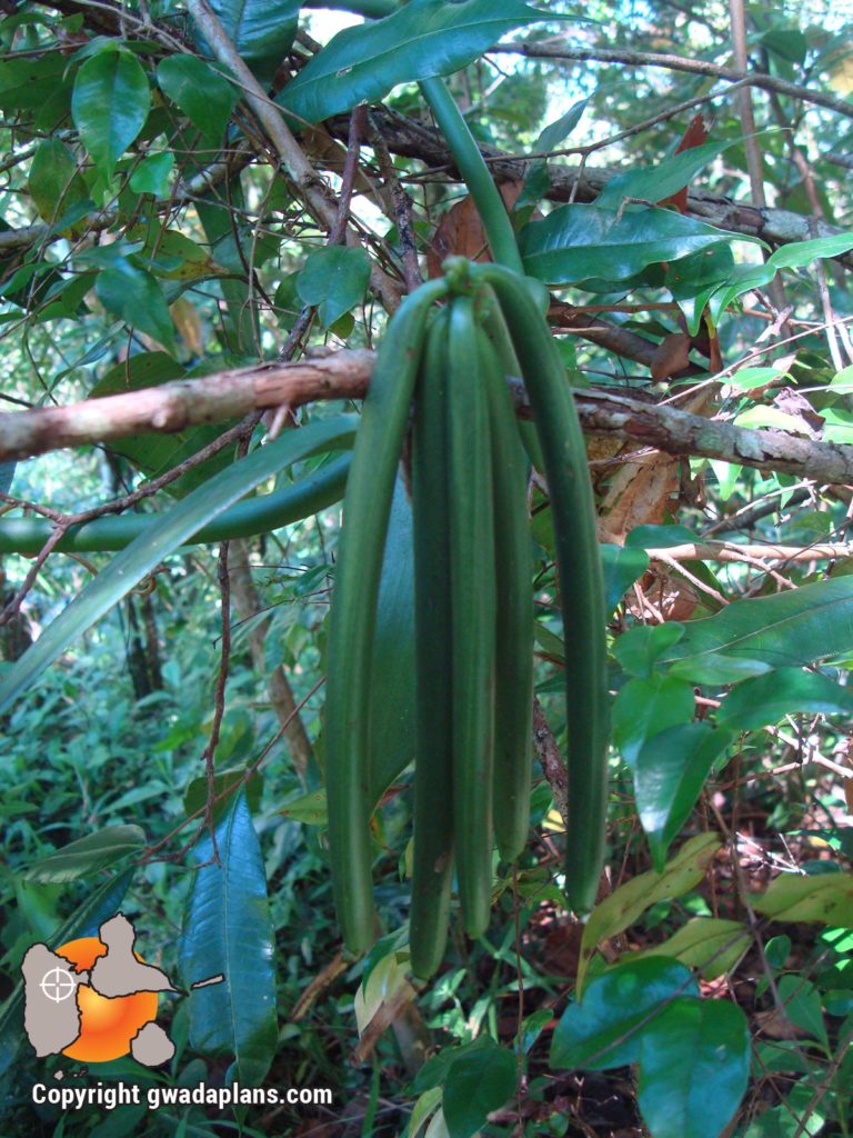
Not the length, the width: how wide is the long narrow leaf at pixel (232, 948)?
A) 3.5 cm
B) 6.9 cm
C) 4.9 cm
A)
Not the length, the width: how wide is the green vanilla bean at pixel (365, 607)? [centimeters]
1.1 cm
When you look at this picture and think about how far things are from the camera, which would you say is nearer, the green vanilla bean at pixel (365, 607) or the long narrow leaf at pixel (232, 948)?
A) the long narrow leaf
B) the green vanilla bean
B)
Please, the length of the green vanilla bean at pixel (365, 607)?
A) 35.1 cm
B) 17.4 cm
B)
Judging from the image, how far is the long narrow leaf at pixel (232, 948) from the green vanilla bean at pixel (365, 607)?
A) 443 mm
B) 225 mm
B)
